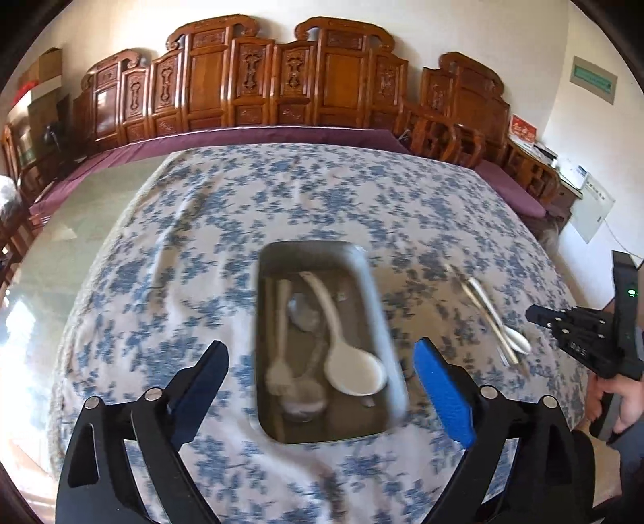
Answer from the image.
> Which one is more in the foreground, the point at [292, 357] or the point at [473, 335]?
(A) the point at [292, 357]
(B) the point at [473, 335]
(A) the point at [292, 357]
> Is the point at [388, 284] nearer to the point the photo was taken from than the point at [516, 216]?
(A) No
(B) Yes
(B) Yes
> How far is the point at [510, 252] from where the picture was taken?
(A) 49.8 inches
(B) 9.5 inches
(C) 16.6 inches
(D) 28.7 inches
(C) 16.6 inches
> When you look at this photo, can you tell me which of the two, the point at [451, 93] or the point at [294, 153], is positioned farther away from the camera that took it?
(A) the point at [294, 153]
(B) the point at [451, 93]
(B) the point at [451, 93]
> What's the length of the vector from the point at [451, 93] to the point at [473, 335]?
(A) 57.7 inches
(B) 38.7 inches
(A) 57.7 inches
